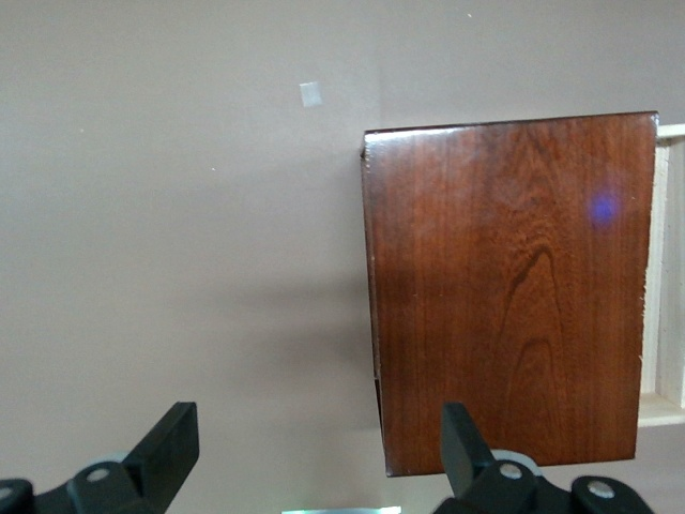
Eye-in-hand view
Does point column 320, row 460 appear closer to the camera than point column 630, row 191 in this picture?
no
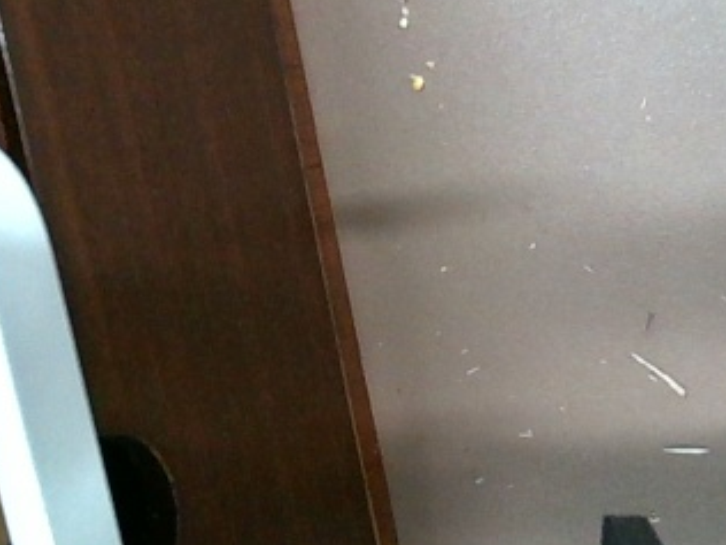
Does point column 51, row 155 appear closer to the camera than point column 506, row 456 in this picture?
yes
